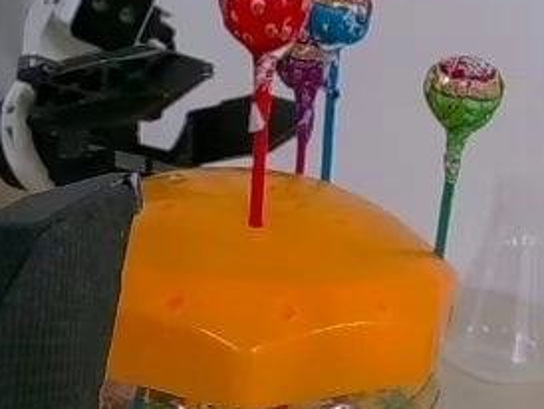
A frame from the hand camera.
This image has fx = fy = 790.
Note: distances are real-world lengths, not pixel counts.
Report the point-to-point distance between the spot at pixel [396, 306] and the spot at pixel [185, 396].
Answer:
roughly 2.4 in
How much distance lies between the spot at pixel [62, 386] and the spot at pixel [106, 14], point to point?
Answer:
roughly 12.1 in
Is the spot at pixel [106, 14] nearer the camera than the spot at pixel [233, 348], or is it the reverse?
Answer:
the spot at pixel [233, 348]
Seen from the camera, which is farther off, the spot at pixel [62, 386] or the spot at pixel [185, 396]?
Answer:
the spot at pixel [185, 396]
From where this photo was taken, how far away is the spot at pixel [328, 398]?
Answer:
roughly 8.5 in
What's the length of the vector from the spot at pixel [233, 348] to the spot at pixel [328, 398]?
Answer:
roughly 1.2 in
